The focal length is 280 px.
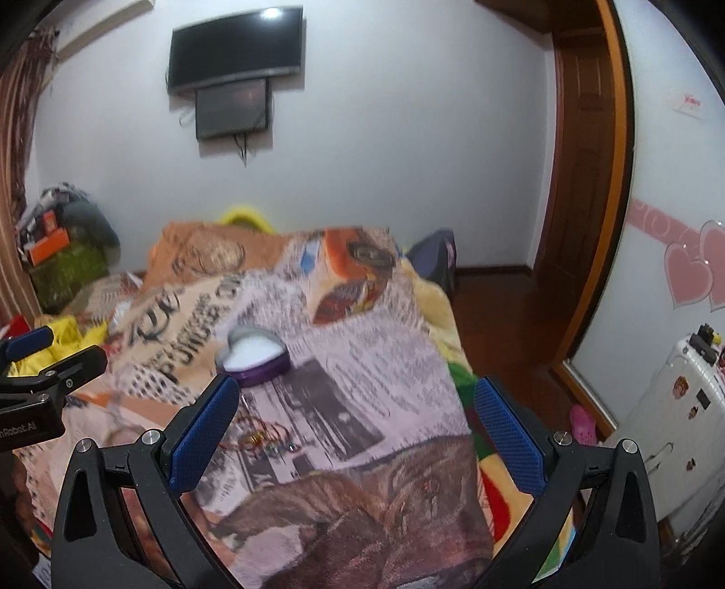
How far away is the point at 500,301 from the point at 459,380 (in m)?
1.541

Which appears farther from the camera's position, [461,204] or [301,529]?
[461,204]

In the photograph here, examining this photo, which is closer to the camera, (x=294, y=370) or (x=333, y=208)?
(x=294, y=370)

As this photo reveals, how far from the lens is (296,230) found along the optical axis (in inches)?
60.22

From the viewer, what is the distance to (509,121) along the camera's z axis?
1.347m

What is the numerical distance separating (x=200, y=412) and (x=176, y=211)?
1.661m

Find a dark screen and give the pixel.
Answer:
(236, 45)

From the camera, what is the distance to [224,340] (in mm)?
405

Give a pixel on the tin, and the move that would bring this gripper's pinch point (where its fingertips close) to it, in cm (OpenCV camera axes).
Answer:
[255,356], offset (-13.3, 4.0, 23.0)

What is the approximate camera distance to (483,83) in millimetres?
1200

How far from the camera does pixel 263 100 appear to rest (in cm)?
107.4

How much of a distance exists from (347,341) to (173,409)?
0.260 m

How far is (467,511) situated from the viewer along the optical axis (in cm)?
17.7

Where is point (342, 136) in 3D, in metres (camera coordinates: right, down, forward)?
(-0.057, -0.865, 1.305)

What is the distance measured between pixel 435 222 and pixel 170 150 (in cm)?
164.0

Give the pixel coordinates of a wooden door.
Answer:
(584, 150)

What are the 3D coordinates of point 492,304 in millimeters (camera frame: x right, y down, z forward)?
(877, 29, 1622)

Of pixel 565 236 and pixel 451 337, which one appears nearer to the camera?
pixel 451 337

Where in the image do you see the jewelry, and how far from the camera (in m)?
(265,437), 0.257 m

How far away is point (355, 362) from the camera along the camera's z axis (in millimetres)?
373

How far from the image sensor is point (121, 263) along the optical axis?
1370 millimetres
